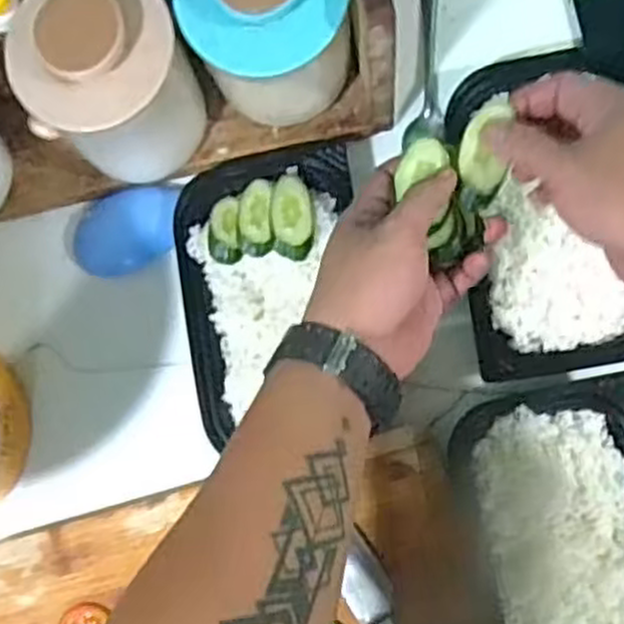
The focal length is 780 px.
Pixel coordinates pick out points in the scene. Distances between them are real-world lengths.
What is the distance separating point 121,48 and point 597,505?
42.3 cm

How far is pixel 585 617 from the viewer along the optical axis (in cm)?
50.5

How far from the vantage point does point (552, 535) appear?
20.31 inches

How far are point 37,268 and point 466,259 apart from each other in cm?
34.3

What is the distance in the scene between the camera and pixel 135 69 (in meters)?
0.501

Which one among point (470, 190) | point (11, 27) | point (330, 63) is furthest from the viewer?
point (330, 63)

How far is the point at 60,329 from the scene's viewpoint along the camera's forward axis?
0.608 m

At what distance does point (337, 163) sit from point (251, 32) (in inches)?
4.62

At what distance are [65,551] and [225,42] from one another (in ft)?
1.215

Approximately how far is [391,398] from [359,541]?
0.515ft

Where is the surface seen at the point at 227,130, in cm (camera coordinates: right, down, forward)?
(-6.4, -13.4, 60.9)

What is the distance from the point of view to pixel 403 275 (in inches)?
16.93

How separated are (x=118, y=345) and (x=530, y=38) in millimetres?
390

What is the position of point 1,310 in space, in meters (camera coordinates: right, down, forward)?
(-0.247, 0.000, 0.622)

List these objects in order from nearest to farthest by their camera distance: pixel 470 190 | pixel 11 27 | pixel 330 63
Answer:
pixel 470 190 → pixel 11 27 → pixel 330 63

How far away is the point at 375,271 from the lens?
1.413 feet

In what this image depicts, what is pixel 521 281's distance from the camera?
563 mm

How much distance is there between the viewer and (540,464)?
52.6cm

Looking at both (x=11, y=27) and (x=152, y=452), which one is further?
(x=152, y=452)

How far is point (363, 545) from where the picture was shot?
0.533 metres

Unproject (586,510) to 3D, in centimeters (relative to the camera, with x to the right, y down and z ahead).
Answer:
(18.5, 13.4, 51.5)

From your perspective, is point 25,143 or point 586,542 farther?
point 25,143

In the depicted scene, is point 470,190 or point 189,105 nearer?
point 470,190
